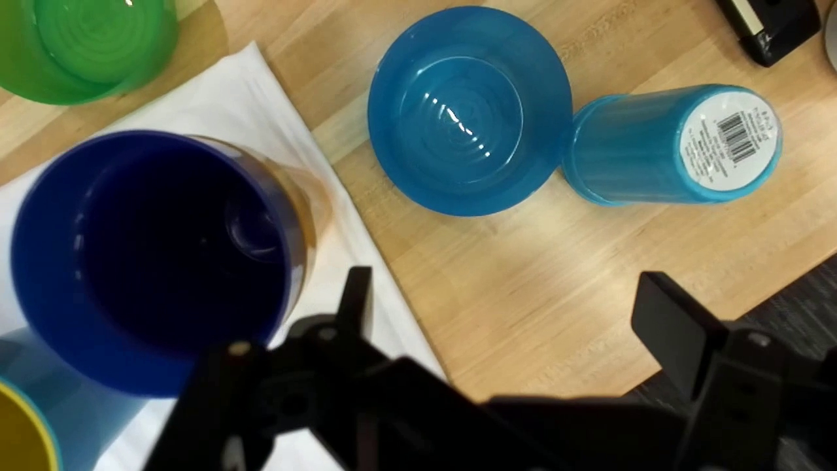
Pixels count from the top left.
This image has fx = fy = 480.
toward the white cloth located at (392, 307), the camera-relative depth direction for the dark blue cup located at (150, 262): farther
Measured against the dark blue cup located at (150, 262), the white cloth located at (392, 307) falls to the right in the image.
To reach the dark blue cup located at (150, 262), the light blue cup located at (641, 147) would have to move horizontally in the image, toward the left.
Since the light blue cup located at (641, 147) won't move, the blue bowl located at (470, 112) must go to the right in the image to meet it.
the depth move for the blue bowl located at (470, 112) to reach the dark blue cup located at (150, 262), relative to the camera, is closer
For the dark blue cup located at (150, 262) versus the light blue cup located at (641, 147) in the camera frame, the vertical direction is down.
